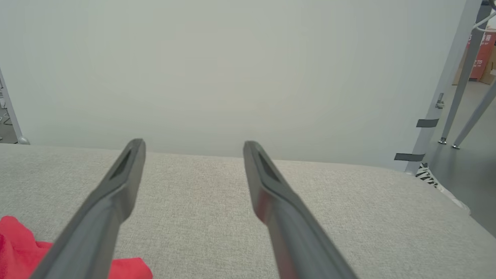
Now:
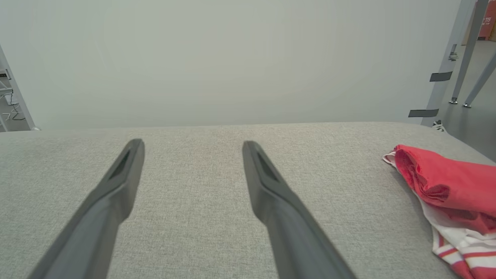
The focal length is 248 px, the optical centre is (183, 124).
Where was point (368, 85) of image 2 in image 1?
[355, 125]
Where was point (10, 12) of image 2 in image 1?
[8, 23]
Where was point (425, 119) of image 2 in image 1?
[411, 163]
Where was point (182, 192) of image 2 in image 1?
[154, 232]
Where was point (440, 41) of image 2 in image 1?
[427, 89]
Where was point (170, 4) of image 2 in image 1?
[166, 30]
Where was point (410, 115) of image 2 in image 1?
[396, 158]
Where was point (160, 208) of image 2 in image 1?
[128, 248]
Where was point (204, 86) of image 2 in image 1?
[194, 112]
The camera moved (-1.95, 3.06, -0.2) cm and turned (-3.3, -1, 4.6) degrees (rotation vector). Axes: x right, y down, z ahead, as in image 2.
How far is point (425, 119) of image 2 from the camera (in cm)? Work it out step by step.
In image 1: (411, 163)
Lens distortion: too large to triangulate
Depth by eye ≈ 60.7 cm
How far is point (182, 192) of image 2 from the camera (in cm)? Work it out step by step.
In image 1: (154, 232)
Lens distortion: small
With the camera's turn undone = (154, 232) rotated by (3.3, 1, -4.6) degrees = (167, 217)
Parallax in y = 217 − 192 = 25 px
Pixels from centre = 217 − 124 = 93 px
Depth = (focal length × move down − pixels from centre × move ahead) ÷ parallax = (248 × 3.06 − 93 × (-0.2)) ÷ 25 = (758.88 − (-18.6)) ÷ 25 = 777.48 ÷ 25 = 31.1 cm
